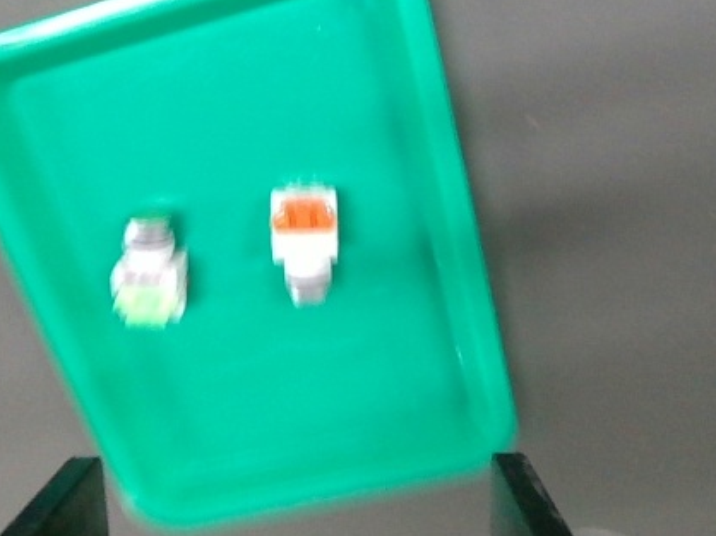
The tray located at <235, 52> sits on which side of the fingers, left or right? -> left
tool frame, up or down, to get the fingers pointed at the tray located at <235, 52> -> up
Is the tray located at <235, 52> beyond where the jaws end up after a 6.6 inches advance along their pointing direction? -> yep
